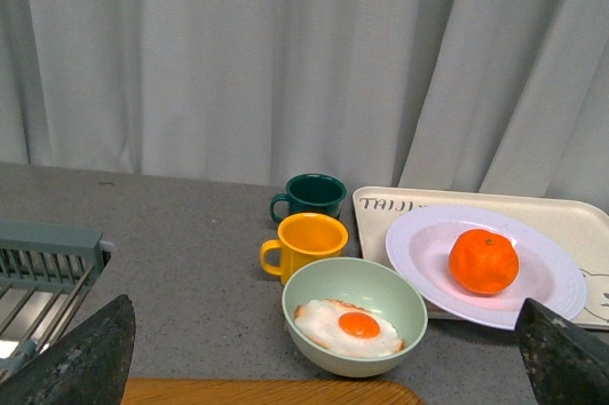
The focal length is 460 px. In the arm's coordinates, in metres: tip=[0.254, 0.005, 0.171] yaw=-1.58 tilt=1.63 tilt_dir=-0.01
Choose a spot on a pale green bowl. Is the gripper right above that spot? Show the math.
Pale green bowl: at (357, 282)
Spot straight below the gripper: below the picture
Offset right in the picture: about 0.076 m
Offset up in the picture: about 0.317 m
Picture right, in the arm's axes = (cos(yaw), sin(yaw)) = (cos(-1.58), sin(-1.58)) = (-0.009, -1.000)
Picture up, in the arm's axes = (-sin(yaw), cos(yaw)) = (1.000, -0.009)
Move = offset right * picture right + offset up * picture up = 0.076 * (-0.009, -1.000) + 0.317 * (1.000, -0.009) = (0.316, -0.079) m
New position = tip + move = (0.254, 0.005) + (0.316, -0.079) = (0.570, -0.074) m
Length of the move = sqrt(0.316^2 + (-0.079)^2) = 0.326 m
Lined up (within 0.02 m)? 0.326 >= 0.02, so no
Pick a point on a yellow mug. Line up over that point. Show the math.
Yellow mug: at (309, 236)
Spot straight below the gripper: below the picture
Offset right in the picture: about 0.029 m
Offset up in the picture: about 0.381 m
Picture right, in the arm's axes = (cos(yaw), sin(yaw)) = (cos(-1.58), sin(-1.58)) = (-0.009, -1.000)
Picture up, in the arm's axes = (-sin(yaw), cos(yaw)) = (1.000, -0.009)
Move = offset right * picture right + offset up * picture up = 0.029 * (-0.009, -1.000) + 0.381 * (1.000, -0.009) = (0.381, -0.032) m
New position = tip + move = (0.254, 0.005) + (0.381, -0.032) = (0.635, -0.027) m
Length of the move = sqrt(0.381^2 + (-0.032)^2) = 0.382 m
Lined up to begin with (within 0.02 m)? 0.382 >= 0.02, so no
